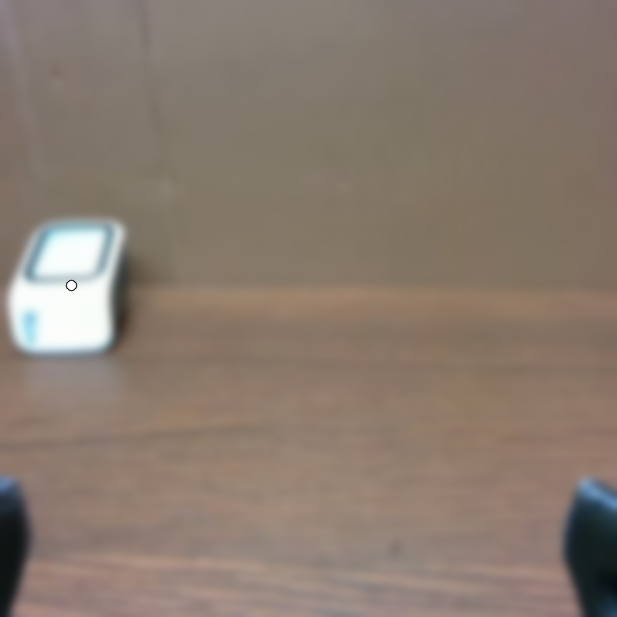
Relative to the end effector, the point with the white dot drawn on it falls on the left.
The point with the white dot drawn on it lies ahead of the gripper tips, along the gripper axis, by 38.4 cm.
